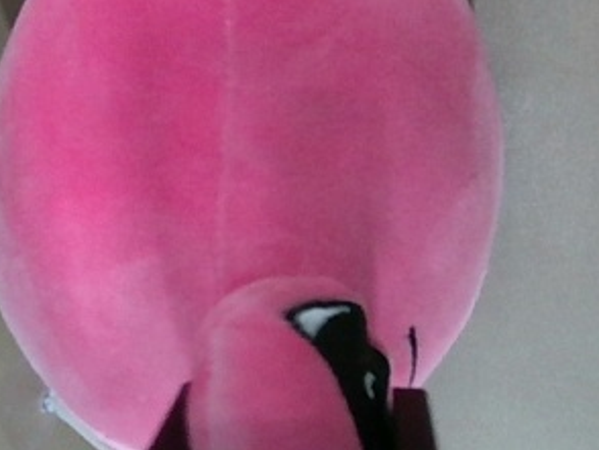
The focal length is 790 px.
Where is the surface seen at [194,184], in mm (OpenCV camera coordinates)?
(-21, -8, 158)

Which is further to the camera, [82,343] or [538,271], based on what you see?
[538,271]

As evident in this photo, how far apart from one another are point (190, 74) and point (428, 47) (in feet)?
0.169

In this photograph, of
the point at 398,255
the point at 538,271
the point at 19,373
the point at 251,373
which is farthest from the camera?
the point at 19,373

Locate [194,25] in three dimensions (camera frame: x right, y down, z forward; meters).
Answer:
(-0.021, -0.041, 0.160)

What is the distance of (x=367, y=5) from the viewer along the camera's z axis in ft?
0.534

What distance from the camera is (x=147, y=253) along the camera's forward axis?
16.1 cm

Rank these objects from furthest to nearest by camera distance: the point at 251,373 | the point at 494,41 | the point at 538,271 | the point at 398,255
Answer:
the point at 538,271
the point at 494,41
the point at 398,255
the point at 251,373

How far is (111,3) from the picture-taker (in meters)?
0.164

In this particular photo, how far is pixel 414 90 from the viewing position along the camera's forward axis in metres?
0.165

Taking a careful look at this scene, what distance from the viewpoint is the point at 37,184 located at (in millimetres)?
167

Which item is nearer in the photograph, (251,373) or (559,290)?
(251,373)

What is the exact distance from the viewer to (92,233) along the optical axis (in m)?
0.163

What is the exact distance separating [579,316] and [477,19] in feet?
0.472

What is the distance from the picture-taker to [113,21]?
163mm

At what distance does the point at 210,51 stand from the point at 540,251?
0.185 meters

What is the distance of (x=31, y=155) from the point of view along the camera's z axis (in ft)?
0.550

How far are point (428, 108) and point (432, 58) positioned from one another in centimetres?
1.2

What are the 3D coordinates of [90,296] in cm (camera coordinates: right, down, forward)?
(-4.2, 1.4, 16.5)

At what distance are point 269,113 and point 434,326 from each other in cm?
6.3

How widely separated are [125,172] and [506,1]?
13.5 cm

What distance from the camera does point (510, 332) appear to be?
1.092ft
